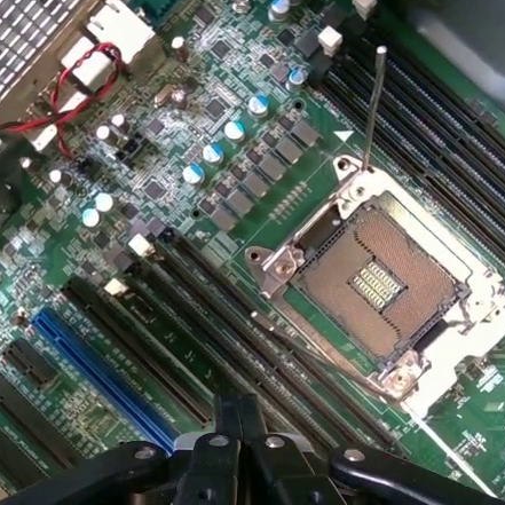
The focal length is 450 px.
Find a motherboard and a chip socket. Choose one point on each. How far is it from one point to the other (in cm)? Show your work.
Motherboard: at (214, 247), depth ≈ 20.5 cm
Chip socket: at (369, 276), depth ≈ 19.9 cm
Difference in the image plane ≈ 6.9 cm
Depth difference = 20.5 - 19.9 = 0.6 cm
Distance = √(difference in the image plane² + depth difference²) = √(6.9² + 0.6²) = 6.9 cm
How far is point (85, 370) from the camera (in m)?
0.201
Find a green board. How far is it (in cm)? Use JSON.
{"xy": [504, 413], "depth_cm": 19.6}
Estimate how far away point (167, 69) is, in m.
0.205
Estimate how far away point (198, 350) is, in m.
0.201
